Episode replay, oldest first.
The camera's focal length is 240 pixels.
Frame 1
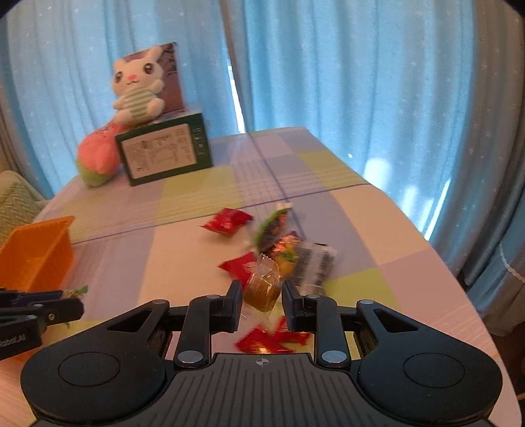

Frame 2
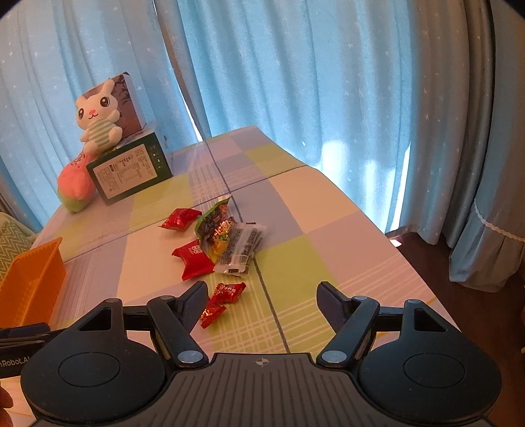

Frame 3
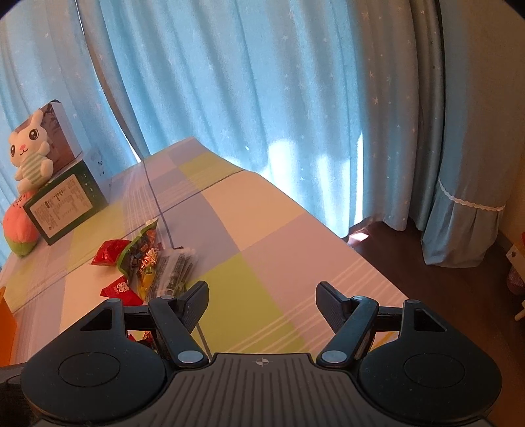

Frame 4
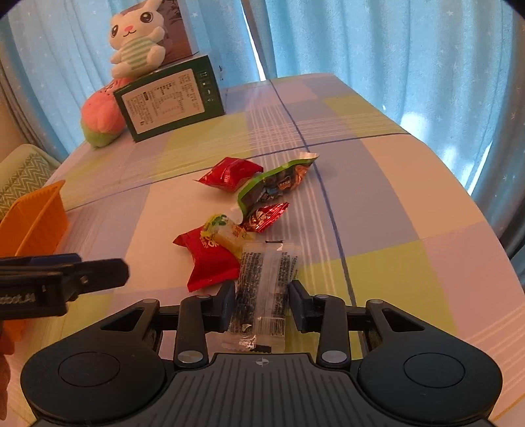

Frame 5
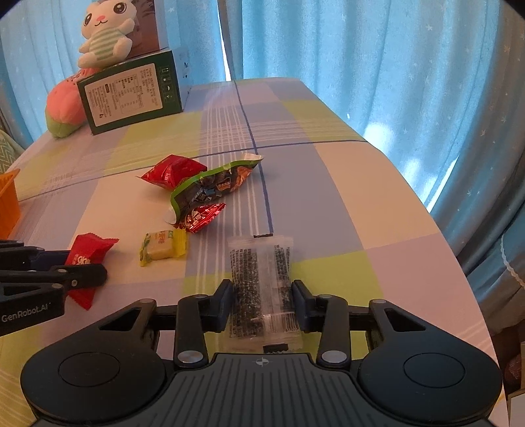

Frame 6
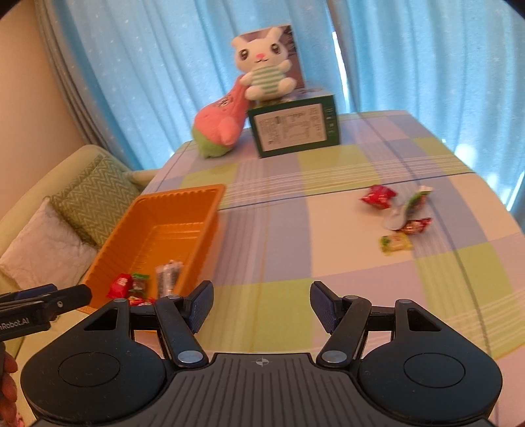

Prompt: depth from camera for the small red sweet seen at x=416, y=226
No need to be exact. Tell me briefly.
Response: 30 cm from the camera.

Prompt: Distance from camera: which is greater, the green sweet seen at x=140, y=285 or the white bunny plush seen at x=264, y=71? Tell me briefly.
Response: The white bunny plush, I'd say.

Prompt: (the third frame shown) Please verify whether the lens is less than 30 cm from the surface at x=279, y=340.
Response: Yes

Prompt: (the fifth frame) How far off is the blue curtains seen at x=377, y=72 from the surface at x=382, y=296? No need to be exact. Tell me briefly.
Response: roughly 68 cm

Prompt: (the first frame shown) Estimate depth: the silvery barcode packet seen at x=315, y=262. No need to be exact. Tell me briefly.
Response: Roughly 27 cm from the viewpoint.

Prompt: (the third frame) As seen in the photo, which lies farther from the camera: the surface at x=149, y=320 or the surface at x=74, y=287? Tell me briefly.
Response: The surface at x=74, y=287 lies farther out.

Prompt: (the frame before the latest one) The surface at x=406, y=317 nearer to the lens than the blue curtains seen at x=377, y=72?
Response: Yes

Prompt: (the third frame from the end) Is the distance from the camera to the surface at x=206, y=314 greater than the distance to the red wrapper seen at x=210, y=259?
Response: No

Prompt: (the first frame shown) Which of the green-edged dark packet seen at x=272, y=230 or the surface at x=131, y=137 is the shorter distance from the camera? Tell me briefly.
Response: Looks like the green-edged dark packet seen at x=272, y=230.

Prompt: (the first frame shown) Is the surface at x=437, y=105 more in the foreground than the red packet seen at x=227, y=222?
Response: No

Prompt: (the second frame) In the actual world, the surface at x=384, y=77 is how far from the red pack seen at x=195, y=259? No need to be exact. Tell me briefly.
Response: Around 84 cm, point to point.

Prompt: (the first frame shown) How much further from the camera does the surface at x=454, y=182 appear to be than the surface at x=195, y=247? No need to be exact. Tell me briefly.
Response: Close to 47 cm.

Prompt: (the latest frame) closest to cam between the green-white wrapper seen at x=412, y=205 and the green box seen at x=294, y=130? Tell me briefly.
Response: The green-white wrapper, by the look of it.

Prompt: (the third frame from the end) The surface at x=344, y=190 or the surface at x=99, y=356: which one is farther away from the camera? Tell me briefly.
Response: The surface at x=344, y=190 lies farther out.

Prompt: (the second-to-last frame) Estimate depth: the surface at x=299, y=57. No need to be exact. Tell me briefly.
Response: Around 57 cm.

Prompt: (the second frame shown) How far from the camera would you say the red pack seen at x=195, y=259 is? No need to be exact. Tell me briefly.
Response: Looks like 32 cm.

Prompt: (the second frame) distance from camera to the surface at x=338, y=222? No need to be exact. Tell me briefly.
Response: The depth is 35 cm.

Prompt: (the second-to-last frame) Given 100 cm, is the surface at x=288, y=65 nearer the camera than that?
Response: Yes

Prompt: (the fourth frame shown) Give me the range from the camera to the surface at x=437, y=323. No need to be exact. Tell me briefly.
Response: Close to 14 cm.

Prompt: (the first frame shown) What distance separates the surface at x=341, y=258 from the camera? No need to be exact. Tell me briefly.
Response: The surface at x=341, y=258 sits about 29 cm away.

